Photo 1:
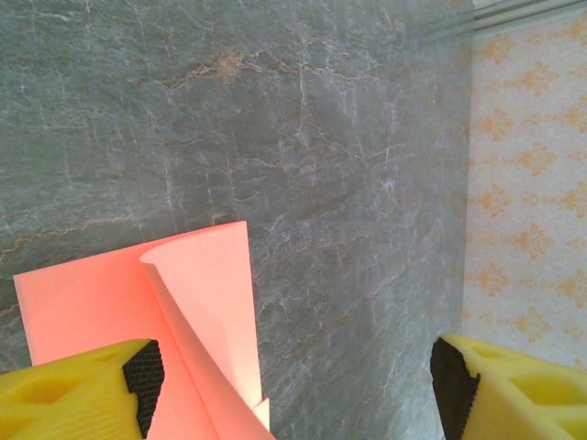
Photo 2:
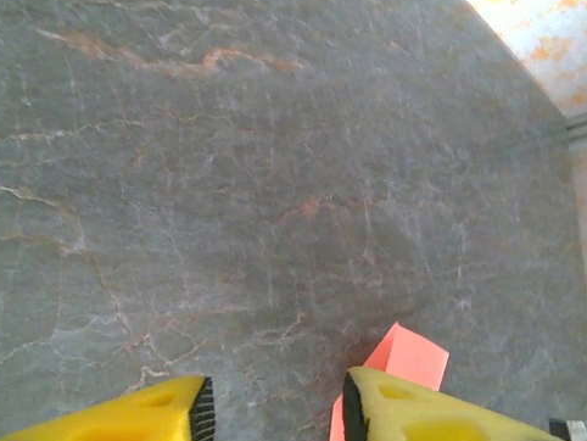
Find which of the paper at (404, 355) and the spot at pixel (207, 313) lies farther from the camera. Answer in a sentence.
For the paper at (404, 355) versus the spot at pixel (207, 313), the deeper object is the paper at (404, 355).
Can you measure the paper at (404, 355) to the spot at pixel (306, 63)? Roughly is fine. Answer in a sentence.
The segment joining the paper at (404, 355) and the spot at pixel (306, 63) has a length of 22cm.
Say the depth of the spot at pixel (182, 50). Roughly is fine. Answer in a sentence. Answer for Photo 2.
Judging by eye, the spot at pixel (182, 50) is 27cm from the camera.
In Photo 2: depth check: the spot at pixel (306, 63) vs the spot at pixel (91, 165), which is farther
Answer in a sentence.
For the spot at pixel (306, 63) versus the spot at pixel (91, 165), the deeper object is the spot at pixel (306, 63).
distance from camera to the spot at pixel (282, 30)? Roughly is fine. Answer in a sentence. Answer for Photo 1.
The distance from the camera to the spot at pixel (282, 30) is 20cm.
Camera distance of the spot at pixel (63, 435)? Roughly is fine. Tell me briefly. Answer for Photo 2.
The scene depth at the spot at pixel (63, 435) is 7cm.
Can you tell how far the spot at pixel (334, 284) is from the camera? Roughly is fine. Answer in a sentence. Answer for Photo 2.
The photo places the spot at pixel (334, 284) at a depth of 33cm.
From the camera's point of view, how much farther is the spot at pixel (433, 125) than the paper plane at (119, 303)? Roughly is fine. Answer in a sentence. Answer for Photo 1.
The depth of the spot at pixel (433, 125) minus the depth of the paper plane at (119, 303) comes out to 31cm.
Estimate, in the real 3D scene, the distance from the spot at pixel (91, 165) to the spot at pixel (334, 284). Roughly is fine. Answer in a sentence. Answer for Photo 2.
The straight-line distance between the spot at pixel (91, 165) and the spot at pixel (334, 284) is 17cm.
